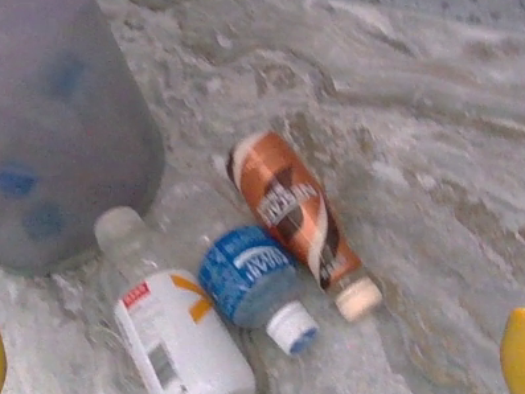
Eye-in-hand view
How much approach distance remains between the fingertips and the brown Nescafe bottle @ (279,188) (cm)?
Around 27.8cm to go.
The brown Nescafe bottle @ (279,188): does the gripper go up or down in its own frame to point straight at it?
Go down.
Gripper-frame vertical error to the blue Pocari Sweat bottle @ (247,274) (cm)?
It's 16.4cm down in the gripper's frame.
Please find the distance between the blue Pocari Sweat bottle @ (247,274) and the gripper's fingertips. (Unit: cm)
Distance is 27.1cm.
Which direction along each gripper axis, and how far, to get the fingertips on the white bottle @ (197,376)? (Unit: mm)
You'd move 32mm left, 199mm down and 160mm forward.
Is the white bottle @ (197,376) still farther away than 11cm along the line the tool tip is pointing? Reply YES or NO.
YES.
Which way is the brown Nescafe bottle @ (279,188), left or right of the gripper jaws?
It's right for the brown Nescafe bottle @ (279,188).
